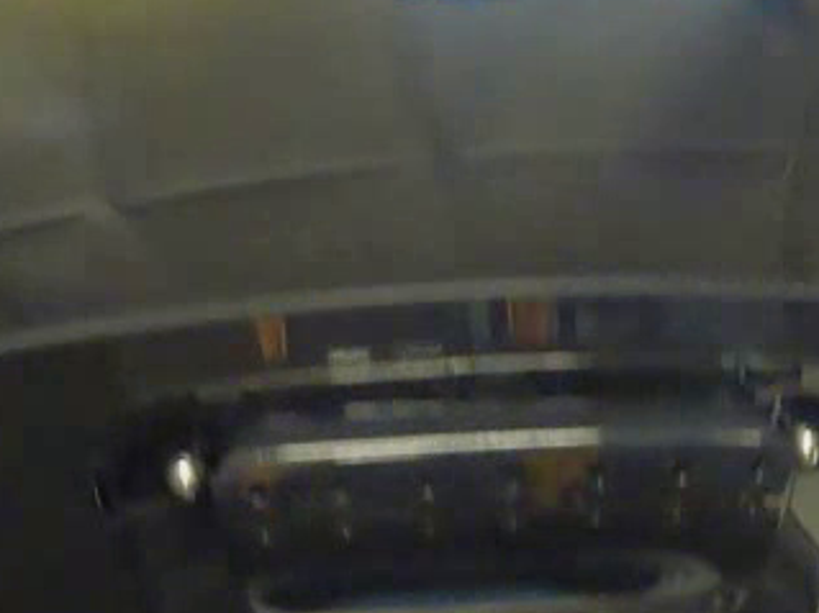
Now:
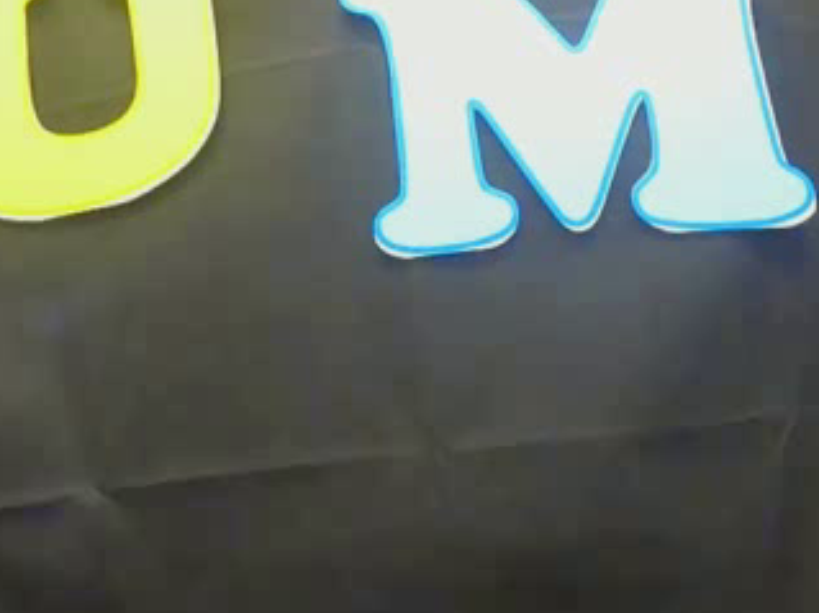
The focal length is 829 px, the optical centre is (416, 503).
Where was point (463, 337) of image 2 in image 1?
[473, 65]
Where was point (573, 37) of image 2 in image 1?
out of view
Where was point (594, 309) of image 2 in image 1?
[601, 43]
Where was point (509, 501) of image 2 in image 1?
[515, 218]
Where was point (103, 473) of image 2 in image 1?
[116, 195]
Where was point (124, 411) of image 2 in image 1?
[141, 135]
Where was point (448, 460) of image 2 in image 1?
[455, 176]
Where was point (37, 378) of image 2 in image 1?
[57, 110]
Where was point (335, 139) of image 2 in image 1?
out of view
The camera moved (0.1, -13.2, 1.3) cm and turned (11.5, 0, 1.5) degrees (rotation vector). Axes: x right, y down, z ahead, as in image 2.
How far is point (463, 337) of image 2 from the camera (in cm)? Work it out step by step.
Same point in image 1: (473, 65)
Lens distortion: too large to triangulate
Depth by eye ~ 60.5 cm
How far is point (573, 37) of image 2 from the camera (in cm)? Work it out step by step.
Same point in image 1: out of view, so can't triangulate
Depth by eye ~ 51.0 cm
